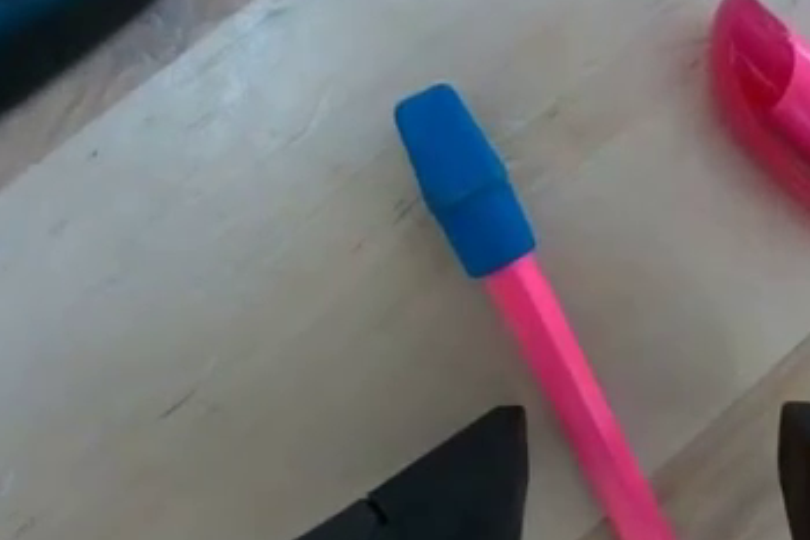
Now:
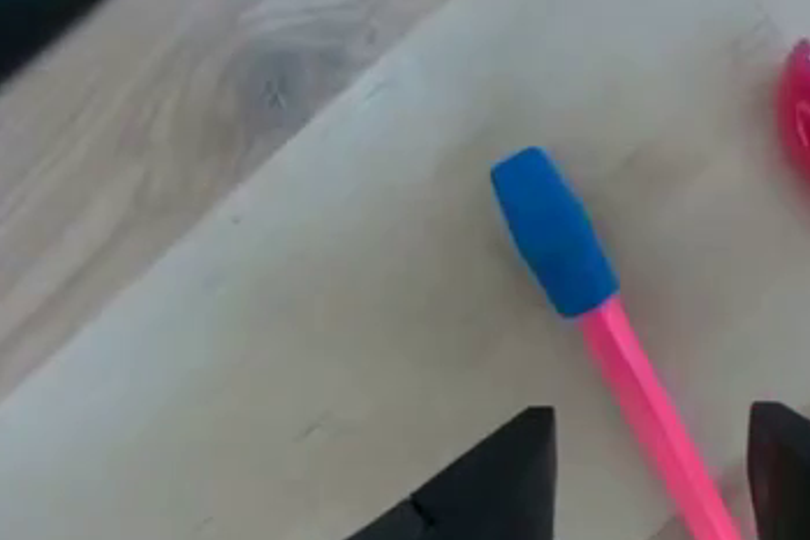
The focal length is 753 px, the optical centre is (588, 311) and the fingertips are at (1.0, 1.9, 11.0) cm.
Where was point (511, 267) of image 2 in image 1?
[412, 224]
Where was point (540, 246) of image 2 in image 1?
[448, 192]
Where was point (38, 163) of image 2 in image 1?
out of view
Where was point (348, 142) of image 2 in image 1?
[235, 74]
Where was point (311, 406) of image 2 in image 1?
[167, 386]
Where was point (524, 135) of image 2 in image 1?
[433, 76]
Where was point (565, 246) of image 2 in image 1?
[477, 191]
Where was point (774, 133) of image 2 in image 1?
[704, 93]
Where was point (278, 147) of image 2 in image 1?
[153, 73]
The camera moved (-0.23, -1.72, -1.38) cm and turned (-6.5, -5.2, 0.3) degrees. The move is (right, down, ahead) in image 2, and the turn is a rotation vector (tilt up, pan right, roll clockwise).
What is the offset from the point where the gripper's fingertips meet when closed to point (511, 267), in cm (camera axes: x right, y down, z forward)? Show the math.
In image 1: (412, 224)
Lens distortion: small
Without the rotation = (412, 224) rotated by (6.5, 5.2, -0.3) degrees = (479, 139)
Shift in y = 139 − 267 = -128 px
Pixels from centre = 139 − 311 = -172 px
Depth = (focal length × move down − pixels from centre × move ahead) / shift = (753 × (-1.72) − (-172) × (-1.38)) / (-128) = (-1295.16 − 237.36) / (-128) = -1532.52 / (-128) = 12.0 cm
Right of the camera = (x − centre x) × depth / focal length = (511 − 588) × 12.0 / 753 = -1.2 cm
Down from the camera = (y − centre y) × depth / focal length = (267 − 311) × 12.0 / 753 = -0.7 cm
From the fingertips = (right, down, depth) − fingertips = (-1.2, -0.7, 12.0) − (1.0, 1.9, 11.0) = (-2.2, -2.6, 1.0) cm
Would closing now pinch that exact spot? no
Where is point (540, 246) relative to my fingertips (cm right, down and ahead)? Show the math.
In image 1: (448, 192)
Lens distortion: small
Without the rotation = (448, 192) rotated by (6.5, 5.2, -0.3) degrees = (514, 105)
Shift in y = 105 − 246 = -141 px
Pixels from centre = 105 − 311 = -206 px
Depth = (focal length × move down − pixels from centre × move ahead) / shift = (753 × (-1.72) − (-206) × (-1.38)) / (-141) = (-1295.16 − 284.28) / (-141) = -1579.44 / (-141) = 11.2 cm
Right of the camera = (x − centre x) × depth / focal length = (540 − 588) × 11.2 / 753 = -0.7 cm
Down from the camera = (y − centre y) × depth / focal length = (246 − 311) × 11.2 / 753 = -1.0 cm
From the fingertips = (right, down, depth) − fingertips = (-0.7, -1.0, 11.2) − (1.0, 1.9, 11.0) = (-1.7, -2.9, 0.2) cm
Would closing now pinch that exact spot? no
